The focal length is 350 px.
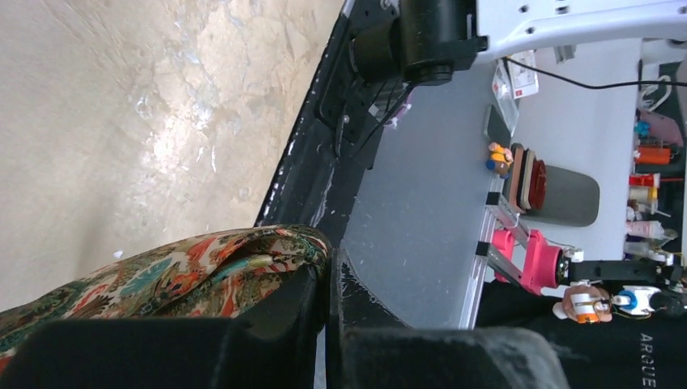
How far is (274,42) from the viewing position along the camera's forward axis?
13.19 inches

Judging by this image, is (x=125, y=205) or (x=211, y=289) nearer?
(x=211, y=289)

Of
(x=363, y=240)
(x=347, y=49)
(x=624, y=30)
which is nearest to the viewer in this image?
(x=624, y=30)

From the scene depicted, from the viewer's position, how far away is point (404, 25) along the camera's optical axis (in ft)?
1.08

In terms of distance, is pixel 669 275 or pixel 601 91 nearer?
pixel 669 275

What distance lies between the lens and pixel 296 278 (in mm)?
111

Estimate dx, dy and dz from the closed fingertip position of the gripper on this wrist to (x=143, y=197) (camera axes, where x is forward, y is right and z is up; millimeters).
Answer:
(108, -144, 25)

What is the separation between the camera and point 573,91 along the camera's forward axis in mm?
2552

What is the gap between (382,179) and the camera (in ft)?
1.54

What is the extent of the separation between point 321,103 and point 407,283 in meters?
0.31

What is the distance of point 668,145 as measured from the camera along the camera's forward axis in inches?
95.20

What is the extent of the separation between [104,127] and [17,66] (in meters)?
0.05

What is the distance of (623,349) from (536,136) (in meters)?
2.04

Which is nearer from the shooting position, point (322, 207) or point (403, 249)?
point (322, 207)

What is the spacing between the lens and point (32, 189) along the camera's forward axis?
20.9 cm

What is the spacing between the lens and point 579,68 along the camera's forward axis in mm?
2621

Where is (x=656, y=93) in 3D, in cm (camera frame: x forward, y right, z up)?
(253.8, 226.9, 76.9)

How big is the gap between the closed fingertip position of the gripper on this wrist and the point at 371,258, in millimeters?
319

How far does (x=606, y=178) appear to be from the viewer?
2268mm

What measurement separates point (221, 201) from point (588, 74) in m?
3.11

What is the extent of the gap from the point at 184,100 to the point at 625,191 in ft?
8.94

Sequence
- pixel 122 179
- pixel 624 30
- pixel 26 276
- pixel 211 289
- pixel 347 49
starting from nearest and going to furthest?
pixel 211 289, pixel 26 276, pixel 122 179, pixel 624 30, pixel 347 49

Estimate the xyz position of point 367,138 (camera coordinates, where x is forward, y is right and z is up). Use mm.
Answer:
(433, 23, 73)

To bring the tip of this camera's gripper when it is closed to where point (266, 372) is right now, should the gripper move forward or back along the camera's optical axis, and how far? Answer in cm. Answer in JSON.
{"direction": "back", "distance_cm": 10.0}

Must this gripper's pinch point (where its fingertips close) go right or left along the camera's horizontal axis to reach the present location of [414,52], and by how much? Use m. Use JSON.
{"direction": "right", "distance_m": 0.069}

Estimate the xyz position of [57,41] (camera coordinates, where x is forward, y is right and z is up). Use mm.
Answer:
(214, -181, 97)

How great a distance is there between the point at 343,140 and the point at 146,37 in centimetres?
21.4
